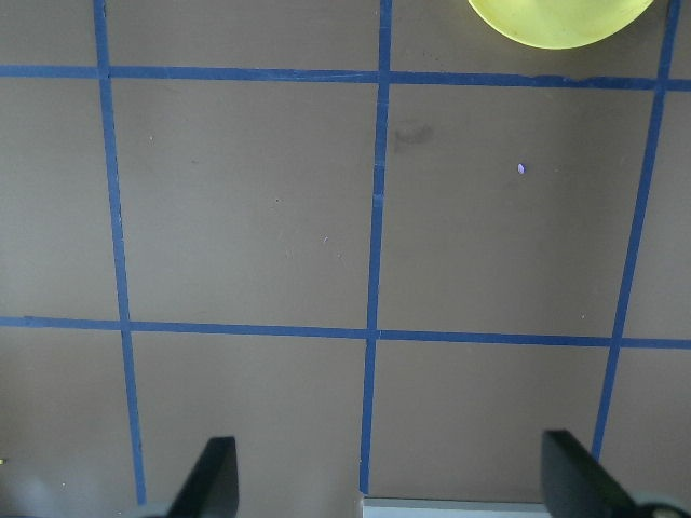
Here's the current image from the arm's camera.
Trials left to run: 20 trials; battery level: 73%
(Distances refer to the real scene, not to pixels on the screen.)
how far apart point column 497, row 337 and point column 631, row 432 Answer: 17.8 centimeters.
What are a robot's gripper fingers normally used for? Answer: Grasping and holding objects
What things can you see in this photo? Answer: A brownish-grey surface with a grid of blue tape, part of a round yellow object, a tiny purplish speck, a pale strip and two dark gripper fingers.
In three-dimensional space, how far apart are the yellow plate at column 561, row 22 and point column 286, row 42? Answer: 22.6 centimeters.
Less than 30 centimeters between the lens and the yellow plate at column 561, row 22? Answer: No.
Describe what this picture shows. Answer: A gripper's view looks down on a mostly empty brownish-grey surface marked into sections by blue lines, with a rounded yellow object cut off at the top edge.
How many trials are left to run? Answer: There are 20 trials left to run.
